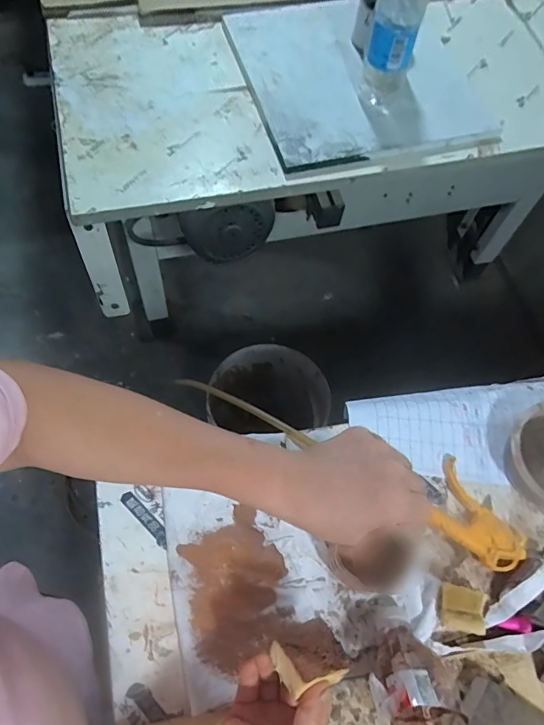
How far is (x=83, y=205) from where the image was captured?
651 mm

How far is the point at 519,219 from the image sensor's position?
5.357ft

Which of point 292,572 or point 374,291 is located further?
point 374,291

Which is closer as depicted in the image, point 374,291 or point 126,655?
point 126,655

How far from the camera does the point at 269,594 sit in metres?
0.416

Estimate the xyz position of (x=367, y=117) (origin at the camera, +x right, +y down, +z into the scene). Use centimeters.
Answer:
(13.7, -35.9, 80.8)

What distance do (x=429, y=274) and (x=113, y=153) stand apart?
133.8cm

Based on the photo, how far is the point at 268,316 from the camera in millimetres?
1746

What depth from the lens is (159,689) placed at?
36.5 centimetres

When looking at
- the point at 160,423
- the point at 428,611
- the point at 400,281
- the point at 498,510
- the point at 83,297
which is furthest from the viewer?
the point at 400,281

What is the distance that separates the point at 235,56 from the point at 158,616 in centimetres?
85.2

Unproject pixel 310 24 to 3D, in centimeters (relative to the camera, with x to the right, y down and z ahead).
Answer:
(5.4, -55.7, 92.3)

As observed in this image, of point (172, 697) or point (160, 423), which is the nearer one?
point (160, 423)

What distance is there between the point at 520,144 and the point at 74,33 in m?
0.730

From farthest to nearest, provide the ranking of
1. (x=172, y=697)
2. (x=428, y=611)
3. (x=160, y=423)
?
(x=428, y=611), (x=172, y=697), (x=160, y=423)

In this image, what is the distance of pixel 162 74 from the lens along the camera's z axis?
802 millimetres

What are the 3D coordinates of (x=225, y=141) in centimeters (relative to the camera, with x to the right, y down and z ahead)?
(-7.5, -31.1, 74.4)

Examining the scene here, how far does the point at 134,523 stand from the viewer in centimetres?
44.6

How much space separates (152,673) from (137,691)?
0.020 meters

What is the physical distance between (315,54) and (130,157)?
0.363m

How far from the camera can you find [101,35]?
840 mm

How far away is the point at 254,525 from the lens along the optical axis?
0.456 meters

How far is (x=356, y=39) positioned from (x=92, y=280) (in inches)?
22.92
